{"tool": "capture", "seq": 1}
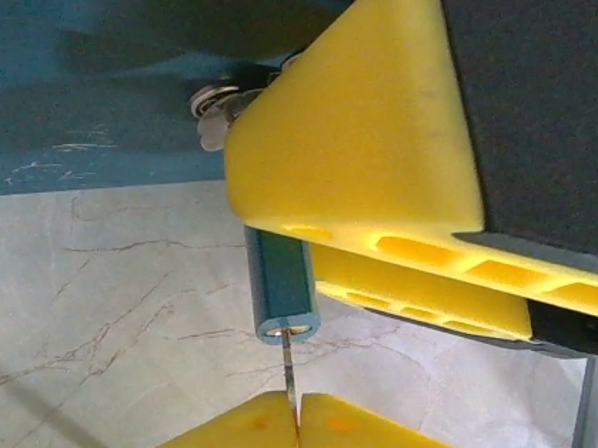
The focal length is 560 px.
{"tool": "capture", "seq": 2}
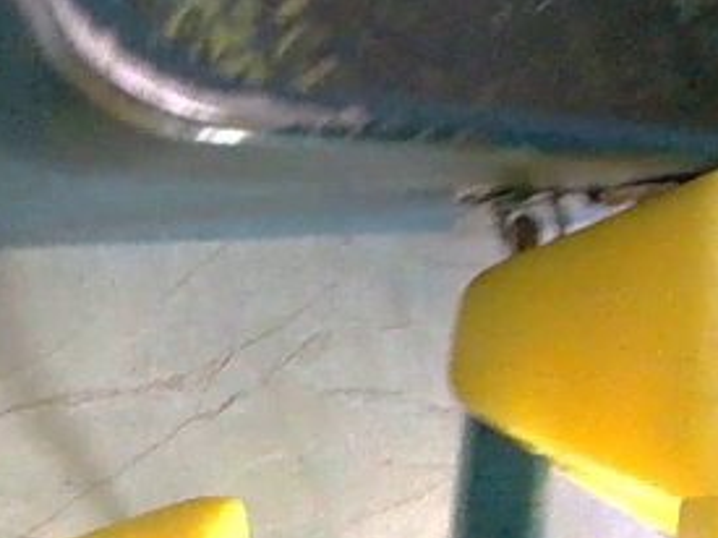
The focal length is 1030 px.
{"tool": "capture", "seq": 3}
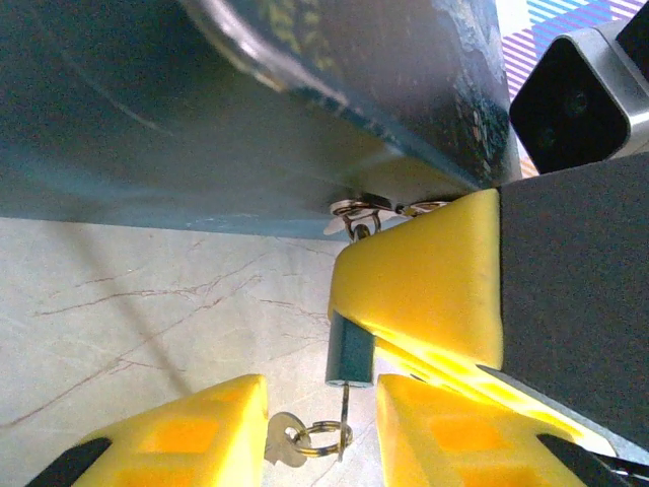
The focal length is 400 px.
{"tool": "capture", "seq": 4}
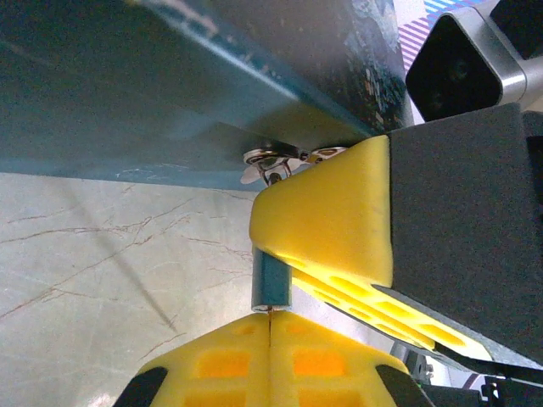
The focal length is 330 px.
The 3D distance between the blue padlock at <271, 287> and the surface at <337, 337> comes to two centimetres.
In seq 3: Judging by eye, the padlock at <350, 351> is nine centimetres from the camera.
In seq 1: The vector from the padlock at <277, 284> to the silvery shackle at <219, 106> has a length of three centimetres.
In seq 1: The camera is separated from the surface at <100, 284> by twelve centimetres.
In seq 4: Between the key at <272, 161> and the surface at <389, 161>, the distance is four centimetres.
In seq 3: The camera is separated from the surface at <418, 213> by ten centimetres.
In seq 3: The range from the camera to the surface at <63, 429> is eight centimetres.
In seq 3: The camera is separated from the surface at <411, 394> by eight centimetres.
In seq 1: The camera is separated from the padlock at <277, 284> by nine centimetres.
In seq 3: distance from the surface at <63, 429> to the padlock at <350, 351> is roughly six centimetres
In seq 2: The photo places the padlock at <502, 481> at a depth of twelve centimetres.
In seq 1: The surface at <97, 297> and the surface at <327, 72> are eight centimetres apart.
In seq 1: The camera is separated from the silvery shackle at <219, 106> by ten centimetres.
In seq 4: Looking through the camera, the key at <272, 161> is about ten centimetres away.
